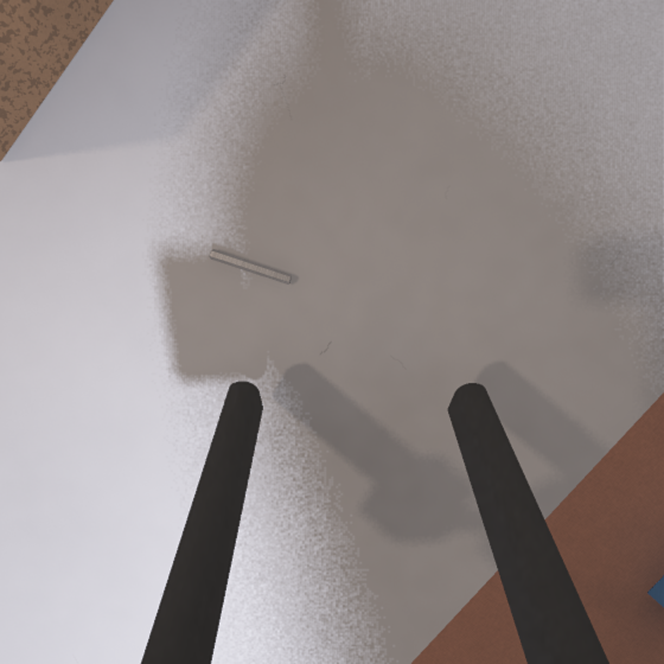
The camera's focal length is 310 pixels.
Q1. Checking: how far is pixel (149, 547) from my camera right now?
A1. Around 15.9cm.

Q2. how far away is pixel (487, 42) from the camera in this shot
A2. Around 14.3cm.

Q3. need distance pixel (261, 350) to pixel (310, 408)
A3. Around 3.8cm.

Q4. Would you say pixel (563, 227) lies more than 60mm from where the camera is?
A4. Yes.

